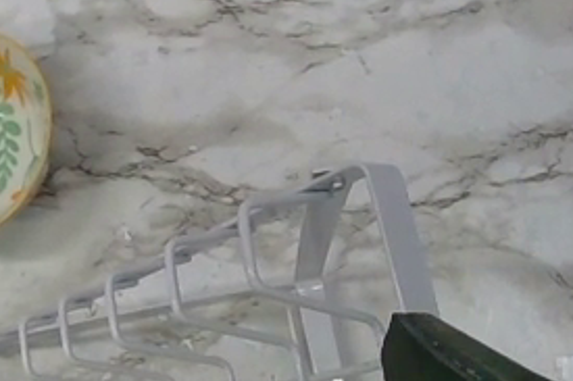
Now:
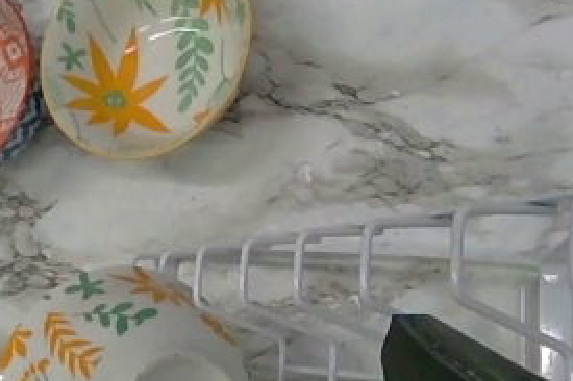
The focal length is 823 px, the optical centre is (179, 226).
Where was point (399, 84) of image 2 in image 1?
[195, 140]
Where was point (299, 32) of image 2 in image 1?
[98, 105]
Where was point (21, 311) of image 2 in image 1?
out of view
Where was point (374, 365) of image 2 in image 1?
out of view
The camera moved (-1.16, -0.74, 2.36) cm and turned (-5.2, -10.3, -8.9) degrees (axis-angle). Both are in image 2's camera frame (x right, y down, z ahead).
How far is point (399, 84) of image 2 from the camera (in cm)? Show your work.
Same point in image 1: (195, 140)
Lens distortion: small
Without the rotation = (195, 140) rotated by (5.2, 10.3, 8.9) degrees = (366, 76)
Shift in x = 366 − 399 = -33 px
Pixels from centre = 366 − 179 = 187 px
Depth = (focal length × move right − pixels from centre × move ahead) / shift = (823 × (-1.16) − 187 × 2.36) / (-33) = (-954.68 − 441.32) / (-33) = -1396 / (-33) = 42.3 cm
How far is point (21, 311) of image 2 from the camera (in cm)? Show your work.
Same point in image 1: out of view, so can't triangulate
Depth by eye ≈ 48.8 cm
